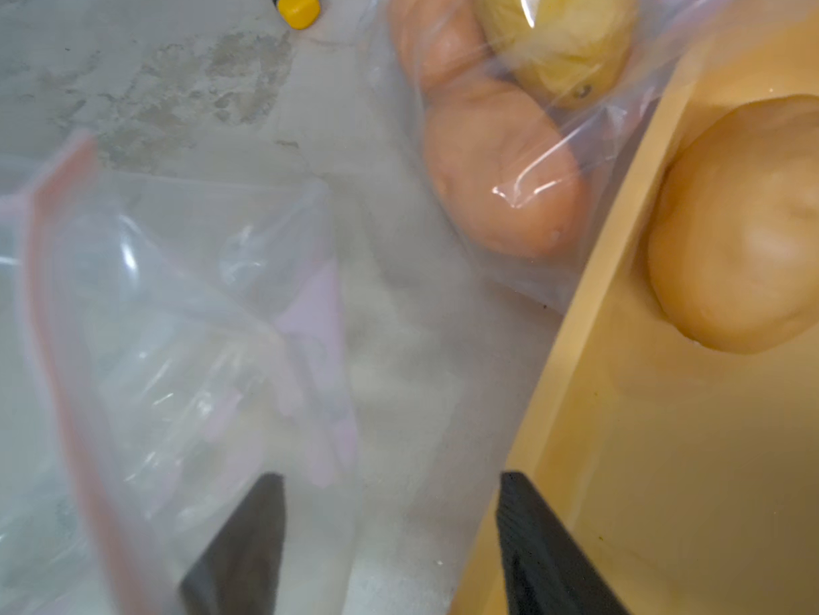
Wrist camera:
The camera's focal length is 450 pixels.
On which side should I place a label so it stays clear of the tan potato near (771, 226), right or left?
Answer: left
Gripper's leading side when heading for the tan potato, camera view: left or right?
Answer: right
